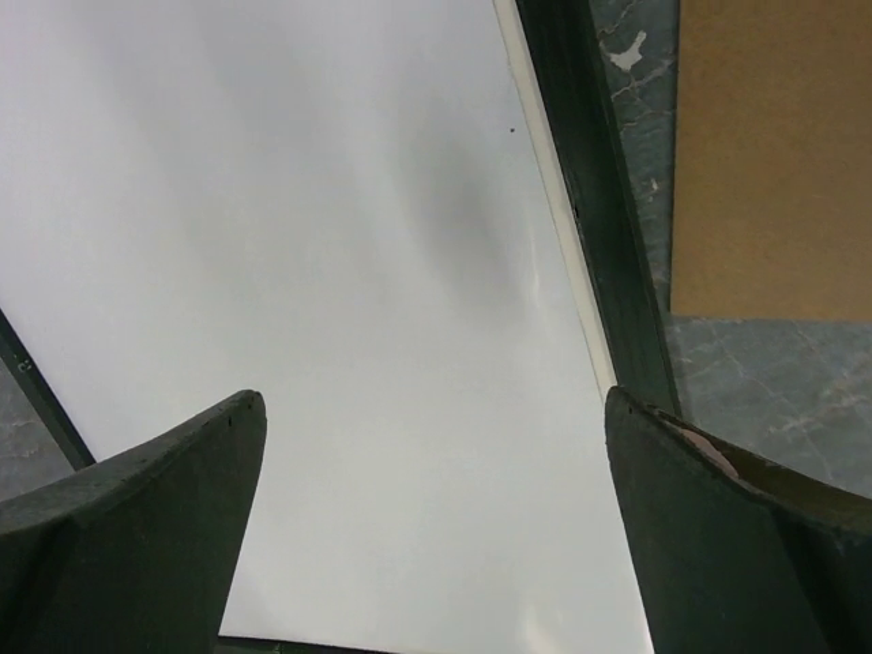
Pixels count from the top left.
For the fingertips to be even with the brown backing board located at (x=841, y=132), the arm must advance 5.8 centimeters.
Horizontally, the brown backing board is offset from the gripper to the right.
